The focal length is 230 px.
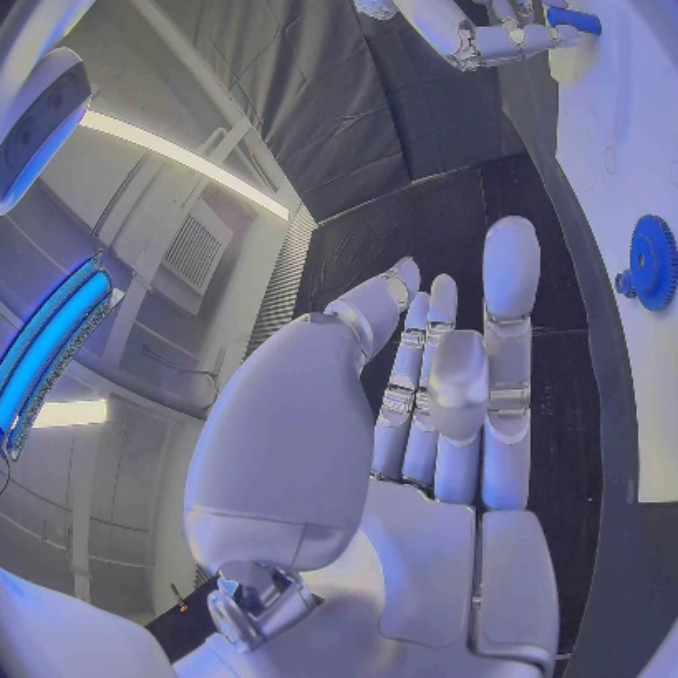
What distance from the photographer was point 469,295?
0.717m

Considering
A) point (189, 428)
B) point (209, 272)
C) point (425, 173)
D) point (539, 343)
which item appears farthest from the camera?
point (209, 272)

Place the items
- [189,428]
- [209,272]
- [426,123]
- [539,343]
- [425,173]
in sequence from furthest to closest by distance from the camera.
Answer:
[209,272] > [189,428] > [425,173] > [426,123] > [539,343]

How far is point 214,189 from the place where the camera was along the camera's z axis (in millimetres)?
1698

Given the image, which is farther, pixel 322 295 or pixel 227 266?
pixel 227 266

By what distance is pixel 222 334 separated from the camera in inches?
66.15

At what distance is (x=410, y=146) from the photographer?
0.986 meters

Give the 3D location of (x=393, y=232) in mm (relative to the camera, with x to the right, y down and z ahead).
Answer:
(265, -423, 1043)

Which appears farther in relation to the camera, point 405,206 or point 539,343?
point 405,206

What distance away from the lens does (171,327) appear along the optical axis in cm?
150.9

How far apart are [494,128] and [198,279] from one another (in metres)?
2.152

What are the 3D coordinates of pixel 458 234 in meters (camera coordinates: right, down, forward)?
(0.498, -0.361, 0.828)

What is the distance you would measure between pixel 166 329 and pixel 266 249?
1052 mm

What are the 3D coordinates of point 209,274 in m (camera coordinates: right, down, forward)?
(-1.101, -0.443, 1.719)

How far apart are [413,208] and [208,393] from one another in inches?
64.07

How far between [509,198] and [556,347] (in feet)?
1.851

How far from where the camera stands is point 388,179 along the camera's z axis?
1.151 meters

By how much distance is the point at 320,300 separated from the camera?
1.139 meters

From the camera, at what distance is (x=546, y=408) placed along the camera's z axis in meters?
0.492

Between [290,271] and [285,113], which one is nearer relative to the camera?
[285,113]

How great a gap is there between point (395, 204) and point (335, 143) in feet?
1.438

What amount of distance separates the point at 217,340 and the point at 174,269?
59.0 centimetres

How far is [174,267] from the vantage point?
1507mm
